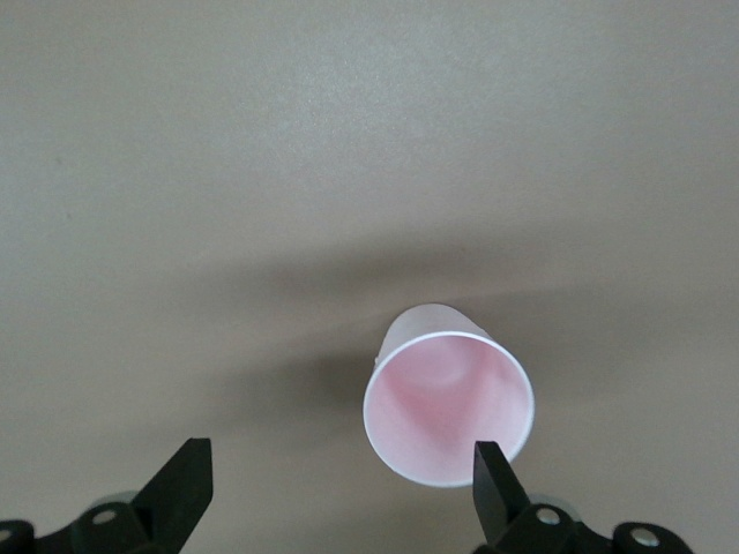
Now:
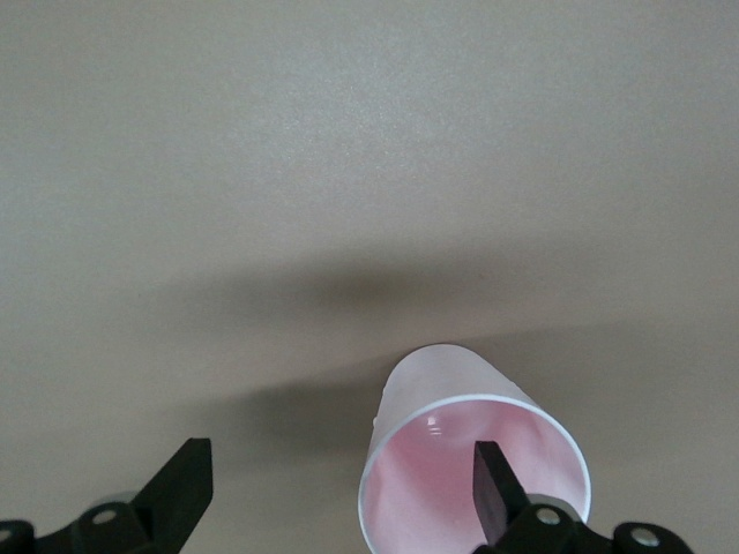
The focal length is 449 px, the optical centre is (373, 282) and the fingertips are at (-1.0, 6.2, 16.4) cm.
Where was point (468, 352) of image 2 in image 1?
[451, 310]
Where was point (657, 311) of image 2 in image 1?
[617, 277]
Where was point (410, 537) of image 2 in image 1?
[403, 444]
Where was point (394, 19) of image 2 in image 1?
[392, 40]
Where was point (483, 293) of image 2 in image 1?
[465, 263]
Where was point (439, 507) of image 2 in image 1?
[426, 427]
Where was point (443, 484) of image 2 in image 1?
[430, 411]
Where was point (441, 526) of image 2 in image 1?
[428, 441]
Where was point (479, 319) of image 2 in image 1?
[462, 283]
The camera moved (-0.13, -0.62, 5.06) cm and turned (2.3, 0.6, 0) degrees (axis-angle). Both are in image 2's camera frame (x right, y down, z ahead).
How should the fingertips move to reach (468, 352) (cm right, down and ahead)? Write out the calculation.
Same point in image 1: (451, 310)
Lens distortion: small
Without the rotation = (451, 310) rotated by (-2.3, -0.6, 0) degrees = (446, 328)
Parallax in y = 328 - 352 = -24 px
Pixels from centre = 328 - 282 = 46 px
Depth = (focal length * move down - pixels from centre * move ahead) / parallax = (449 * (-0.62) - 46 * 5.06) / (-24) = (-278.38 - 232.76) / (-24) = -511.14 / (-24) = 21.3 cm
Right of the camera = (x - centre x) * depth / focal length = (468 - 373) * 21.3 / 449 = 4.5 cm
Down from the camera = (y - centre y) * depth / focal length = (352 - 282) * 21.3 / 449 = 3.3 cm
From the fingertips = (right, down, depth) - fingertips = (4.5, 3.3, 21.3) - (-1.0, 6.2, 16.4) = (5.5, -2.9, 4.9) cm
Between the fingers? no
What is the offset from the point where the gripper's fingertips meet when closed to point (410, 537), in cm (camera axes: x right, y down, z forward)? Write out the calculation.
Same point in image 1: (403, 444)
Lens distortion: small
Without the rotation = (403, 444) rotated by (-2.3, -0.6, 0) degrees = (399, 465)
Parallax in y = 465 - 537 = -72 px
Pixels from centre = 465 - 282 = 183 px
Depth = (focal length * move down - pixels from centre * move ahead) / parallax = (449 * (-0.62) - 183 * 5.06) / (-72) = (-278.38 - 925.98) / (-72) = -1204.36 / (-72) = 16.7 cm
Right of the camera = (x - centre x) * depth / focal length = (410 - 373) * 16.7 / 449 = 1.4 cm
Down from the camera = (y - centre y) * depth / focal length = (537 - 282) * 16.7 / 449 = 9.5 cm
From the fingertips = (right, down, depth) - fingertips = (1.4, 9.5, 16.7) - (-1.0, 6.2, 16.4) = (2.4, 3.3, 0.3) cm
Between the fingers? no
